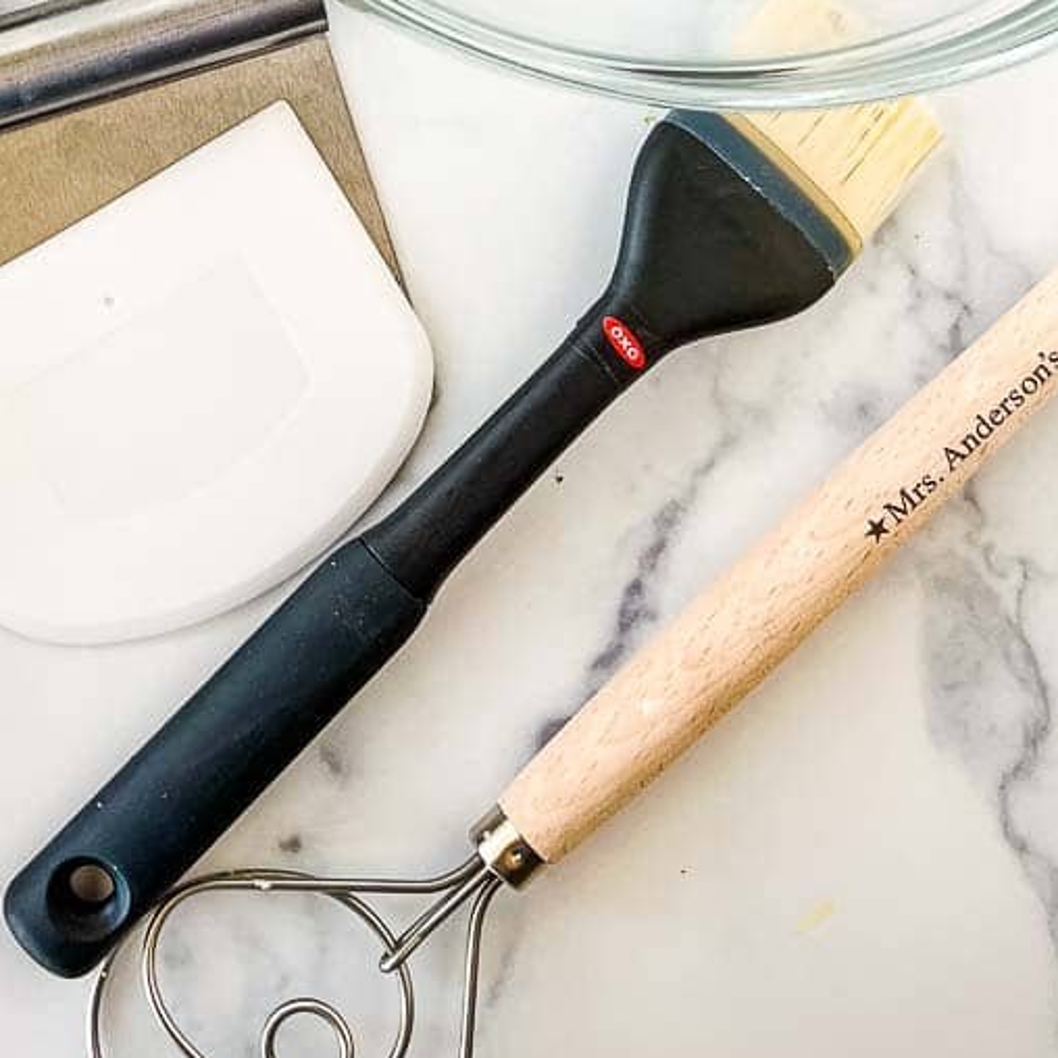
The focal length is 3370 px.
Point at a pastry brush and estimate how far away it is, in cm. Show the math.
Pixel: (382, 580)
Edge pixels: (30, 946), (907, 98)
Apparent size = sqrt((907 - 30)^2 + (946 - 98)^2) = 1220 px
Physical size ≈ 25.7 cm
Distance from the camera = focal length * physical size / apparent size = 3370 * 25.7 / 1220 = 71.0 cm
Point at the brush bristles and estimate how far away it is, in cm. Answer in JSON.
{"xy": [836, 136], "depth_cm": 71.1}
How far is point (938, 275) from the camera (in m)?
0.738
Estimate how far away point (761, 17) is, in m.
0.703
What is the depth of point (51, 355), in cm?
73.8
